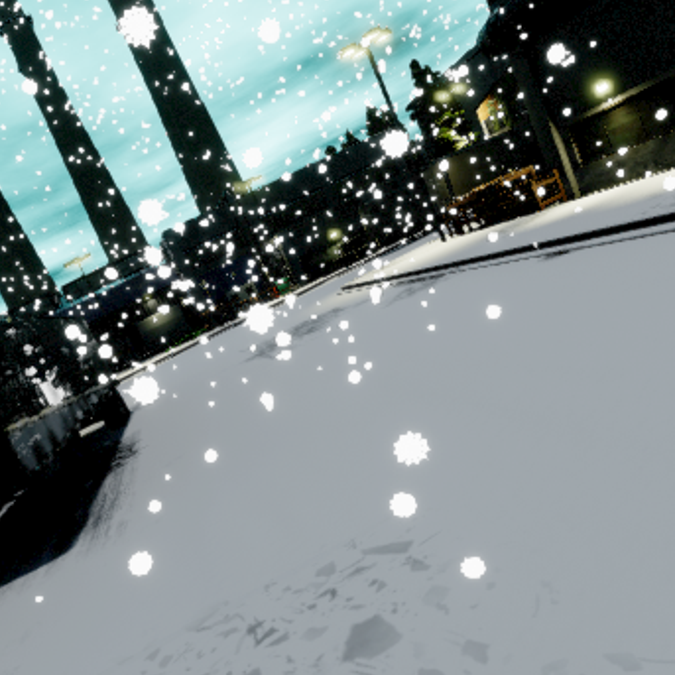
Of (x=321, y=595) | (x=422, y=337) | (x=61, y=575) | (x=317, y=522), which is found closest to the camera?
(x=321, y=595)

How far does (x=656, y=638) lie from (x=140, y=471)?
1094 cm

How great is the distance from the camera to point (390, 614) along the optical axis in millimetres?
4288

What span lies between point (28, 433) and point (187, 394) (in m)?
11.3

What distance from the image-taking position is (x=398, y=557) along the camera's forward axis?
499 cm

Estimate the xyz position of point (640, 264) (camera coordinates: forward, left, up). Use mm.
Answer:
(11359, -5004, 1130)

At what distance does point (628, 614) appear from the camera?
11.4 feet

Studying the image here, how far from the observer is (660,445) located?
16.9 ft

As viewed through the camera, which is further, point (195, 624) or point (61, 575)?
point (61, 575)

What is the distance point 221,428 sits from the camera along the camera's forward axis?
43.4 feet

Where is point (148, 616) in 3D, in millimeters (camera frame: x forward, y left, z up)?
(5748, 1856, -2747)

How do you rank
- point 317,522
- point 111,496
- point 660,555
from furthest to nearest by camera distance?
1. point 111,496
2. point 317,522
3. point 660,555

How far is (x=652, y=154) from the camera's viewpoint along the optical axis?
21588 mm

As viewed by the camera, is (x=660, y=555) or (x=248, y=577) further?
(x=248, y=577)

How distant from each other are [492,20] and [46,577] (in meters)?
22.7

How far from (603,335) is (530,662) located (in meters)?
5.85

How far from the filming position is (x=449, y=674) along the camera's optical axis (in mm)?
3524

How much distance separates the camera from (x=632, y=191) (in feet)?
62.1

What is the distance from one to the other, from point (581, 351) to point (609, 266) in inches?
184

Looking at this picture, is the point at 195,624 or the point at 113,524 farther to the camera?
the point at 113,524

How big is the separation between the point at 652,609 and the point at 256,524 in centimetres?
445

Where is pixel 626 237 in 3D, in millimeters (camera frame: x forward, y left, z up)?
(13941, -5843, 1948)

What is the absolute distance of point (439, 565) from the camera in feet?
15.3
